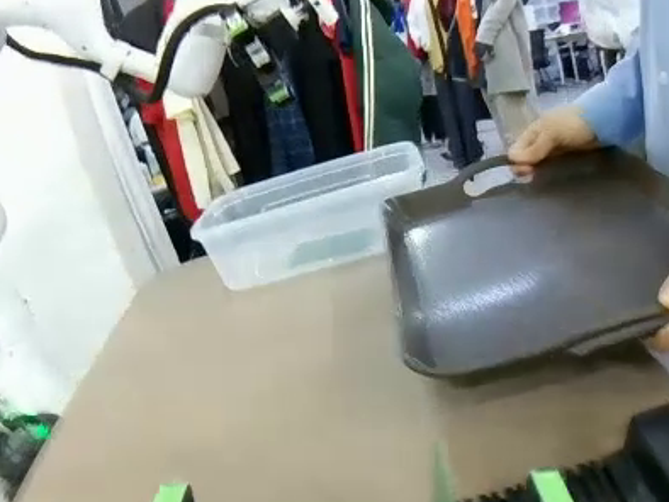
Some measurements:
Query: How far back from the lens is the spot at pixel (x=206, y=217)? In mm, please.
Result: Roughly 881 mm.
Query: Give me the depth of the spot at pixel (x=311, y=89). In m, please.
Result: The depth is 1.902 m.
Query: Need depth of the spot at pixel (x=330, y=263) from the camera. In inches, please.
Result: Approximately 32.5 in.
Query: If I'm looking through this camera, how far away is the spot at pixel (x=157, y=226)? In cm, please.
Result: Its depth is about 234.2 cm.
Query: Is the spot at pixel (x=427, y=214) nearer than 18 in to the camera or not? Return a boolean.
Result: False
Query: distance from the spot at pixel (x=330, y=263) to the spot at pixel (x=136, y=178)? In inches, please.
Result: 64.4 in or so.
